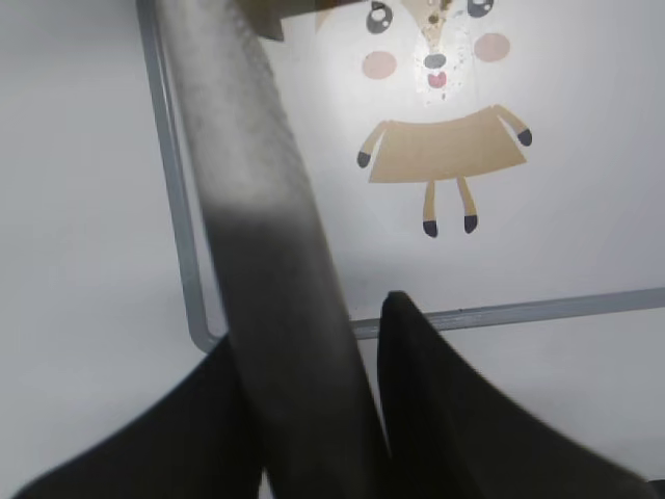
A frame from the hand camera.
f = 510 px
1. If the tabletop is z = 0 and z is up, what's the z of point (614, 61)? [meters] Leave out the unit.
0.000
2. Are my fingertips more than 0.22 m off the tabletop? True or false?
false
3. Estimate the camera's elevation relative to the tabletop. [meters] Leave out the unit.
0.208
